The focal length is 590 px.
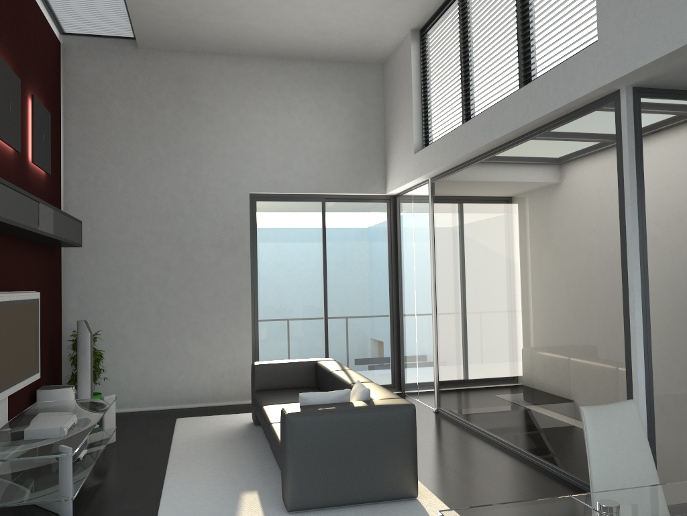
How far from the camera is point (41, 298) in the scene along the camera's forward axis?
6253 millimetres

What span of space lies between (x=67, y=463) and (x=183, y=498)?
82 centimetres

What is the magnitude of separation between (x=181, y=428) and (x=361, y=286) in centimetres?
303

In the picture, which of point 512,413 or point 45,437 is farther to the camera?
point 512,413

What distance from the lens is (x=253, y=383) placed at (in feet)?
20.7

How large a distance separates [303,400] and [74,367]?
12.0 ft

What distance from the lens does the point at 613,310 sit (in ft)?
12.8

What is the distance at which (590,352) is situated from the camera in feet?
13.6

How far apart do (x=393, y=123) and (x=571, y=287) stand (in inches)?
161

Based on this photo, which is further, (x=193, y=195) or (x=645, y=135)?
(x=193, y=195)

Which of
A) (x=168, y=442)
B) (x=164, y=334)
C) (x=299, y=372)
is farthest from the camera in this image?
(x=164, y=334)

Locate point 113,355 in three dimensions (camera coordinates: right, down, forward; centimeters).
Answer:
(-280, 118, 724)

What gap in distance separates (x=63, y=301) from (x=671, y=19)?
22.0 ft

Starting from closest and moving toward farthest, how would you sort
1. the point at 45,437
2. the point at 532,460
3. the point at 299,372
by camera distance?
the point at 45,437
the point at 532,460
the point at 299,372

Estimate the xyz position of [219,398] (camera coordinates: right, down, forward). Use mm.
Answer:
(-1569, 1772, 7502)

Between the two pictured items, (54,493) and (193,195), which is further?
(193,195)

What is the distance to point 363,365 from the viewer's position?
8.08 metres

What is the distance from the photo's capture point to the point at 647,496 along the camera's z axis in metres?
2.08

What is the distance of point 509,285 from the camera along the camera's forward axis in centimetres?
521

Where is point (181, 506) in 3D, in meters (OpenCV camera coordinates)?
(-1.11, 1.69, 4.07)

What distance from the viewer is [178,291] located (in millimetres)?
7444

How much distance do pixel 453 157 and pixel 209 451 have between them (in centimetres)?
364

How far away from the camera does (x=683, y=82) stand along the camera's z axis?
12.2 ft
